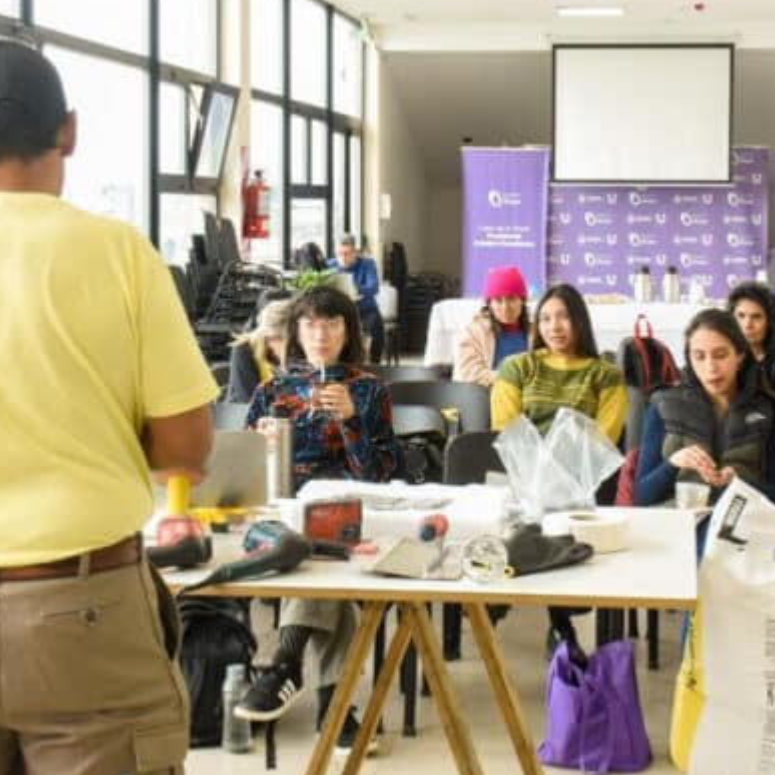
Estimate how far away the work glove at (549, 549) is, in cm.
301.6
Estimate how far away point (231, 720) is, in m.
3.896
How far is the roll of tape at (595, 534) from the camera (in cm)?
318.0
